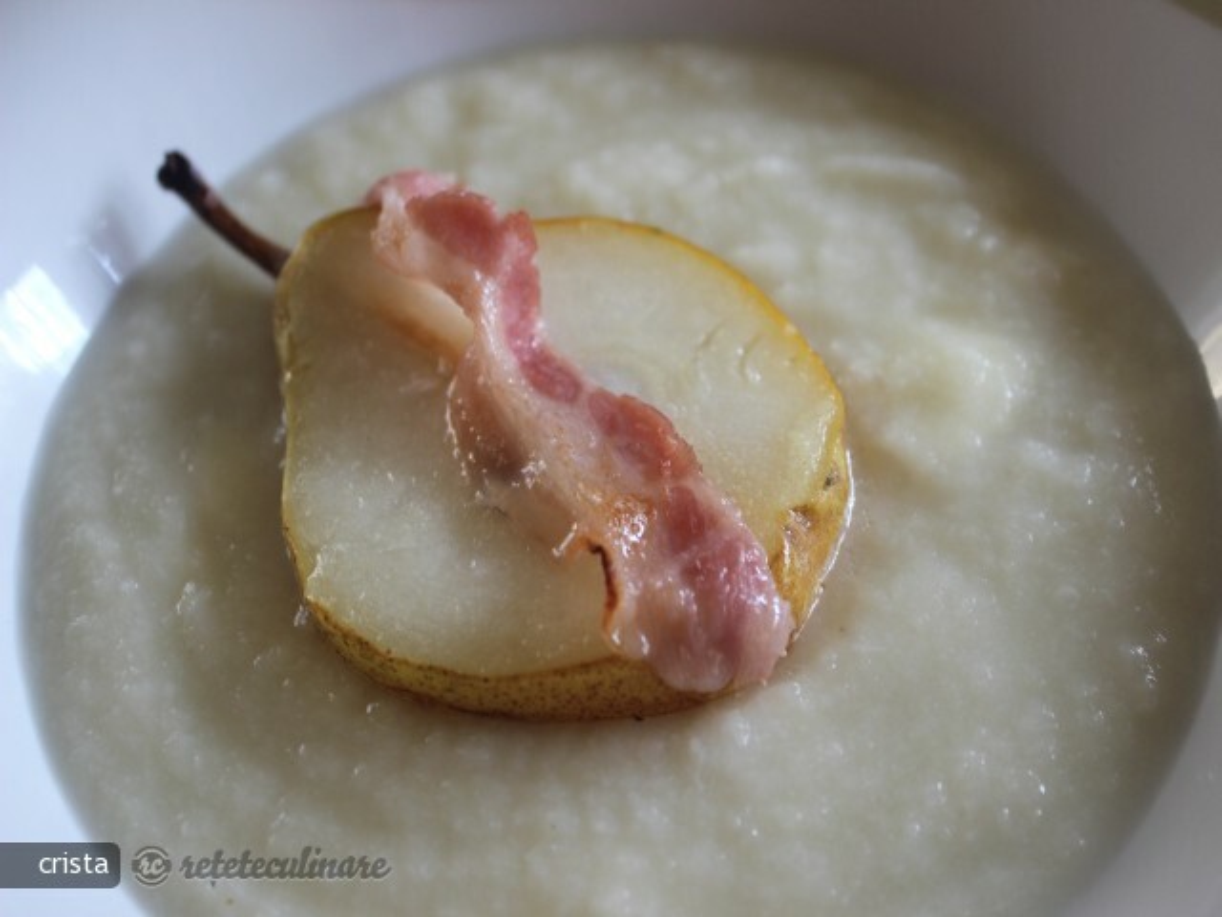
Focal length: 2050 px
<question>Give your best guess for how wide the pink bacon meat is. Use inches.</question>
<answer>0.7 inches</answer>
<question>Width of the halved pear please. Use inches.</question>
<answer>2.5 inches</answer>
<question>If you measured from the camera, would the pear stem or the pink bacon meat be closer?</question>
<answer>the pink bacon meat</answer>
